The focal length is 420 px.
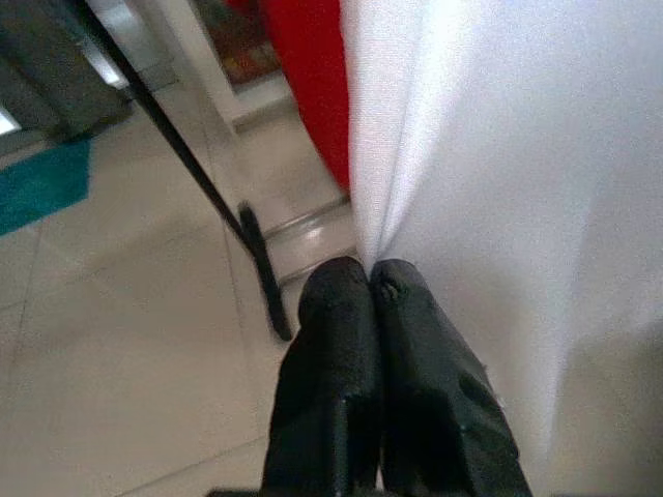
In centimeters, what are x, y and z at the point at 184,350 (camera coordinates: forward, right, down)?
(84.9, -30.5, 20.6)

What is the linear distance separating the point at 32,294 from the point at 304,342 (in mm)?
1181

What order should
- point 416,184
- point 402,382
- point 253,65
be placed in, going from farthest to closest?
point 253,65 > point 416,184 > point 402,382

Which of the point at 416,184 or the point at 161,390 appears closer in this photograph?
the point at 416,184

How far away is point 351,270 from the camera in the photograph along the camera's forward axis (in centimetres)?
8.3

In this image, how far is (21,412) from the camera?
85.2 cm

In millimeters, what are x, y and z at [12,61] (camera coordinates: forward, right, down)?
(1041, -803, -467)

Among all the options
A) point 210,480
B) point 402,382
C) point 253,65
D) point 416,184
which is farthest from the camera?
point 253,65

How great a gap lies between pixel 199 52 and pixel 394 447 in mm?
1061

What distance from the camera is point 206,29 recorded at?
95.1 centimetres

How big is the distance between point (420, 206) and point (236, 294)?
0.834m

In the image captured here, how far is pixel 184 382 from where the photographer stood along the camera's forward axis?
81.7 cm

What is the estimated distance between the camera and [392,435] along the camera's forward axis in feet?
0.212

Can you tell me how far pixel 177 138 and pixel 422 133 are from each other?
0.619 m

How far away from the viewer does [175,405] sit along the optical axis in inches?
31.49

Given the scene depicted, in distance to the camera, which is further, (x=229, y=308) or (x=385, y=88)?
(x=229, y=308)

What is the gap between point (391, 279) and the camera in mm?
80

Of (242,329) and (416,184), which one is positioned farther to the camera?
(242,329)

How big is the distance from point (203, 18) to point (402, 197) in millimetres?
1036

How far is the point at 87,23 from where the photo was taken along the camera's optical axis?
489 millimetres

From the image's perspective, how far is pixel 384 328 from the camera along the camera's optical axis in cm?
7.0

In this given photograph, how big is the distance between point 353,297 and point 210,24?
3.492 ft

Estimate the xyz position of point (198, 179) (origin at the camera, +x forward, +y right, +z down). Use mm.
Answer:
(694, -227, -114)
